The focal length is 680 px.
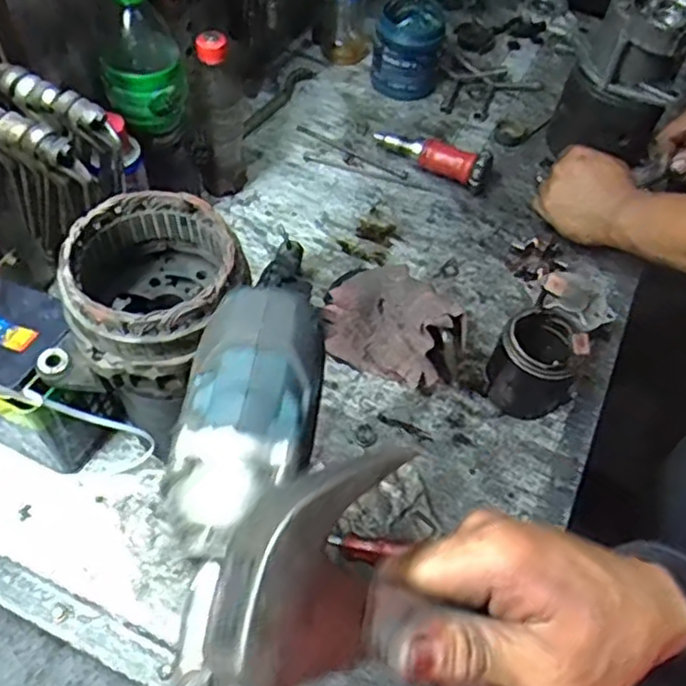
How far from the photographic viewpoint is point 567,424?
689mm

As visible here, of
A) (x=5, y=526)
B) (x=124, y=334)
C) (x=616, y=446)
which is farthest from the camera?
(x=616, y=446)

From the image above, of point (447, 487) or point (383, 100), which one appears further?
point (383, 100)

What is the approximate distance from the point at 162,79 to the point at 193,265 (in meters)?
0.211

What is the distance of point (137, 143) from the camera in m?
0.665

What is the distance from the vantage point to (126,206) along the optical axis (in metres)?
0.501

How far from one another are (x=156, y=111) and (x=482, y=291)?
40.0 cm

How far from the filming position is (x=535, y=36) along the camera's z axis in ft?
3.543

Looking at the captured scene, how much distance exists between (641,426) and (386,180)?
35.25 inches

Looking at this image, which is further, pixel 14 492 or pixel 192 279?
pixel 14 492

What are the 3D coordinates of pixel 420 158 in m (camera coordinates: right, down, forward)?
(0.100, -0.238, 0.877)

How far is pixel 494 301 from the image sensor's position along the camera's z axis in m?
0.776

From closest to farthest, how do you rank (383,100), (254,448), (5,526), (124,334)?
1. (254,448)
2. (124,334)
3. (5,526)
4. (383,100)

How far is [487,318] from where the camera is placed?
2.500 ft

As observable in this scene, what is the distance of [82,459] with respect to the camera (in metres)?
0.633

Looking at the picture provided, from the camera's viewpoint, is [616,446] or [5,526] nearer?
[5,526]

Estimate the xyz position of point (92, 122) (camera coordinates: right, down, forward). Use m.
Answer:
(-0.188, -0.165, 0.512)

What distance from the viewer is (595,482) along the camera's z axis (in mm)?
1490

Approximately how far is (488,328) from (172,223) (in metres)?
0.380

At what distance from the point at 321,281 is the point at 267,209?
13.2 cm

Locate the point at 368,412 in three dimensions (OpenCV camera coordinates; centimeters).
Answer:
(2.6, 7.0, 67.7)

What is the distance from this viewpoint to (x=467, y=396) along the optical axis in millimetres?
697

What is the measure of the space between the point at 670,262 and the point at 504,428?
245mm
